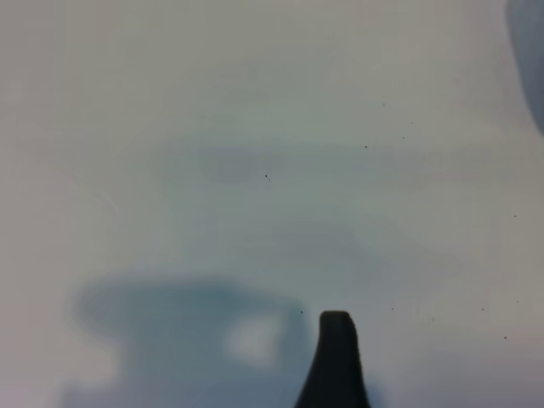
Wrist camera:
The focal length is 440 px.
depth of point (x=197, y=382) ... 176 mm.
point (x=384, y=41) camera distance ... 206 mm.
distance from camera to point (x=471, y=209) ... 190 mm.
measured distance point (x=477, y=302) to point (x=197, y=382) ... 119 mm.
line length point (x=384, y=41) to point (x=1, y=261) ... 192 mm.
